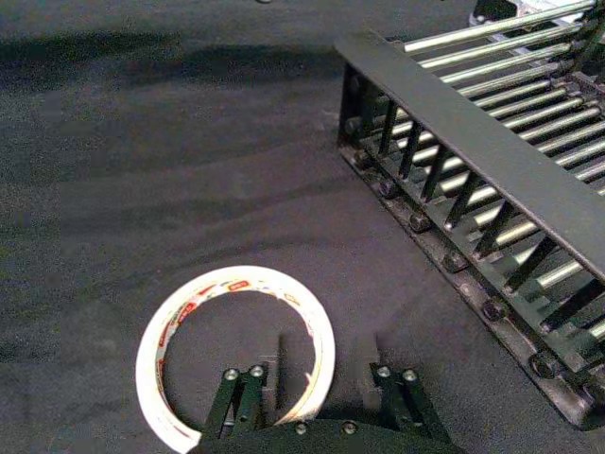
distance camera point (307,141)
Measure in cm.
29.2
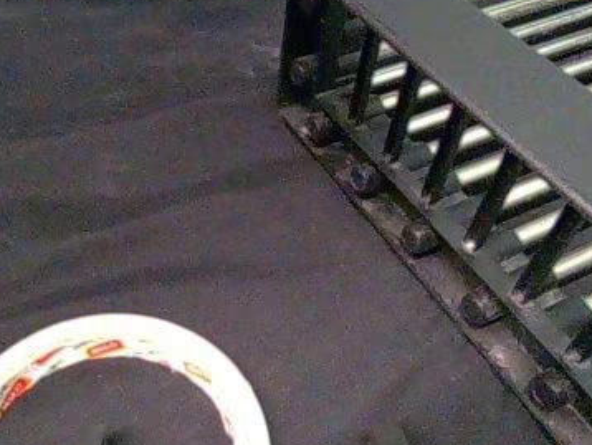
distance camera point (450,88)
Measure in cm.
16.5
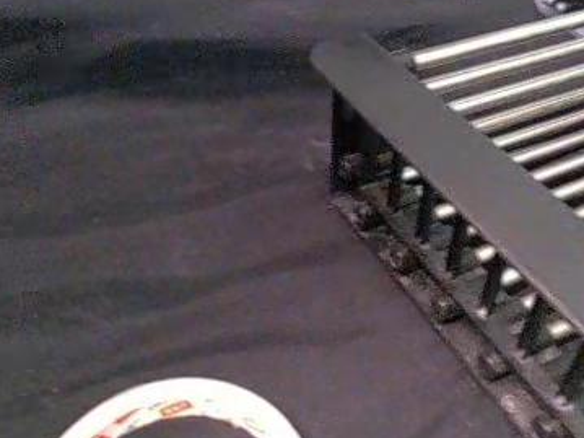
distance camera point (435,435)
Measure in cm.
22.7
